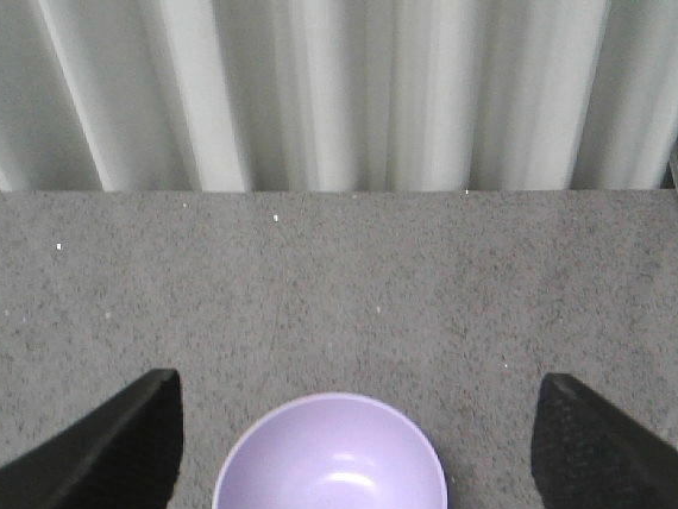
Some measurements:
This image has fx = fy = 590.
<question>Looking at this wrist-camera photo, should the end effector go up or down to be pointed right at the bowl?</question>
<answer>Down.</answer>
<question>how much left or right till im lined up with the bowl</question>
<answer>1.9 cm left.</answer>
<question>If the end effector travels 40 cm straight along where it's pointed, does it stop short of the bowl?</question>
<answer>No.</answer>
